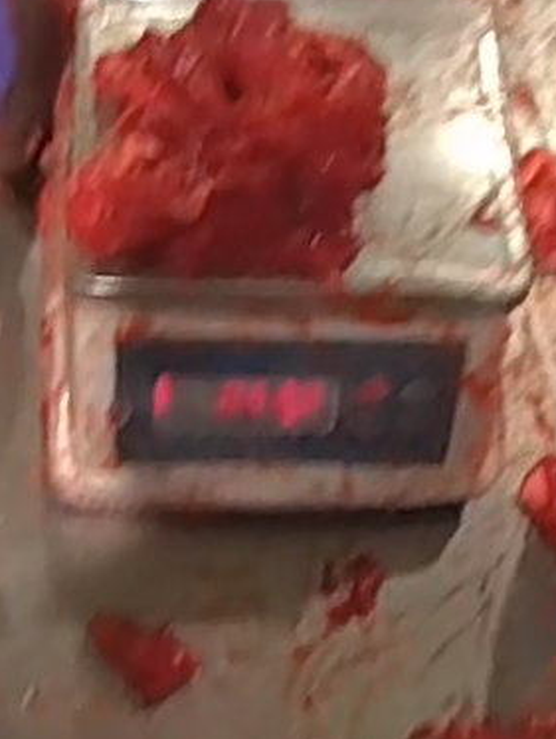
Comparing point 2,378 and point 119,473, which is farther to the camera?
point 2,378

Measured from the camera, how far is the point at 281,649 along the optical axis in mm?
591

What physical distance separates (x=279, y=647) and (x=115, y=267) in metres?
0.217

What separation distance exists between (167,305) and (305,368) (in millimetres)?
76

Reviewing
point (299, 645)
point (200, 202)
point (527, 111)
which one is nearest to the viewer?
point (200, 202)

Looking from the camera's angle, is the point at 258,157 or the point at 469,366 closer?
the point at 258,157

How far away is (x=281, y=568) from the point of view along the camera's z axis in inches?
23.86

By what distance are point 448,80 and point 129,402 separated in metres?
0.221

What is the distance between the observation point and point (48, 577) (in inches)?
23.43

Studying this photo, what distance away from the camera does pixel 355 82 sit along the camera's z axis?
1.644 feet

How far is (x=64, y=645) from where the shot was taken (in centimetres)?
57.9

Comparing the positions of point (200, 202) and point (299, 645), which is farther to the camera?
point (299, 645)

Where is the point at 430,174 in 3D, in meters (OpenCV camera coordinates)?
(0.071, -0.091, 0.537)

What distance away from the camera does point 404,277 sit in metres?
0.512

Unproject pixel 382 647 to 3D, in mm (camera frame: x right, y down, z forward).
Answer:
(52, 138, 597)

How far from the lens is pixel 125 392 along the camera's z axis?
0.544 meters

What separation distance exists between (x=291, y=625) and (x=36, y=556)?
134 mm

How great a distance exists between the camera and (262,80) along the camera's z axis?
1.620ft

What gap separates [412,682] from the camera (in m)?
0.592

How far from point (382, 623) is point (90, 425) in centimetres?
18.1

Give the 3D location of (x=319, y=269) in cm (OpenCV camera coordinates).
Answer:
(1.8, -4.4, 50.3)

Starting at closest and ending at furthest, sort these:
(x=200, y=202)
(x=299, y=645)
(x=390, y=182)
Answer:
(x=200, y=202)
(x=390, y=182)
(x=299, y=645)

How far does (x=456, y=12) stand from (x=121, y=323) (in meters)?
0.240
